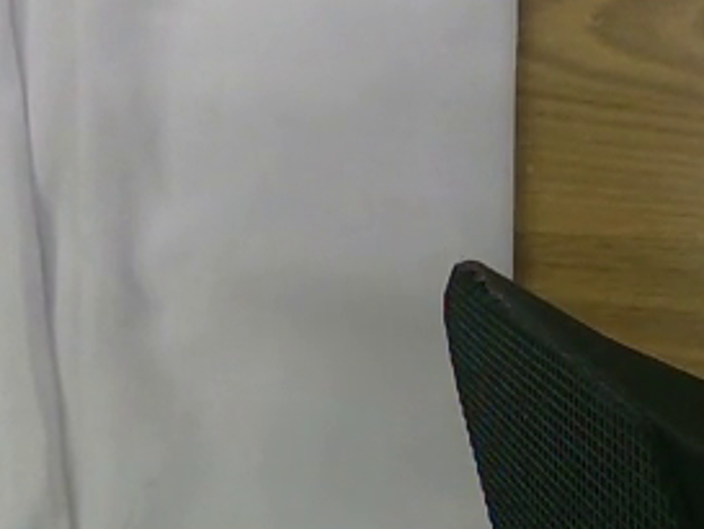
Q1. How much farther into the scene does the point at (310, 259) lie than the point at (514, 370)? Tell me briefly.
A1. by 10.8 centimetres

Q2. How far off is the point at (333, 122) from whoever took this picture? Answer in a sentence.
A2. It's about 22.7 centimetres away.

Q3. quick check: the point at (669, 442) or the point at (207, 236) closer to cam? Answer in a sentence.
A3. That's the point at (669, 442).

Q4. In this picture, how far from the camera is the point at (163, 65)? Tell me briefly.
A4. Looks like 23.4 centimetres.

